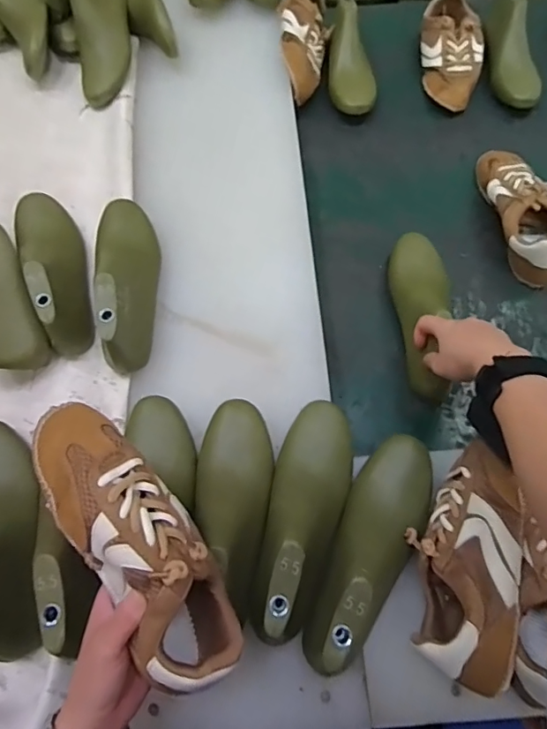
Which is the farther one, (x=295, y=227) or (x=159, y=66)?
(x=159, y=66)

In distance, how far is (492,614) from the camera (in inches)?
16.06

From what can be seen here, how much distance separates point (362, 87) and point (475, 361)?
1.756 ft

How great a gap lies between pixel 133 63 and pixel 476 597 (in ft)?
2.762

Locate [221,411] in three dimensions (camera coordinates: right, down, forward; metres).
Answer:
(-0.055, 0.050, 0.521)

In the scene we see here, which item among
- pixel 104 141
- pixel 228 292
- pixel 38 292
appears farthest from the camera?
pixel 104 141

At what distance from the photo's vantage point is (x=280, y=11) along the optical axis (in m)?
0.791

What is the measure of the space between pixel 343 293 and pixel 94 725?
518 mm

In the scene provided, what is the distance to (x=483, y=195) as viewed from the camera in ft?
2.327

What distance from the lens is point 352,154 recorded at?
766 millimetres

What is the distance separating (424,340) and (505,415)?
0.616 feet

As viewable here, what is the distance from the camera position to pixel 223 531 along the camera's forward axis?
44.3 cm

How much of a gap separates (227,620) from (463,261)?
0.554 m

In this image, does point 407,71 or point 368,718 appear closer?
point 368,718

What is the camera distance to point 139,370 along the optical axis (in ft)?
1.889

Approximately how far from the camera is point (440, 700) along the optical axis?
0.448 m

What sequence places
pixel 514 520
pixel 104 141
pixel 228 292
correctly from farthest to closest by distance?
pixel 104 141 > pixel 228 292 > pixel 514 520

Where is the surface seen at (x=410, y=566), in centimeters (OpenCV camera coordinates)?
(13.3, 19.6, 48.2)

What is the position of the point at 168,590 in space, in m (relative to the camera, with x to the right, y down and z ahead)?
(-0.070, 0.149, 0.327)

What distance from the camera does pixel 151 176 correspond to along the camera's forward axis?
0.684 metres

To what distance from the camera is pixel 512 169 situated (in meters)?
0.694

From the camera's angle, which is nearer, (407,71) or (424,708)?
(424,708)

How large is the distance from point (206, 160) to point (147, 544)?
1.808ft
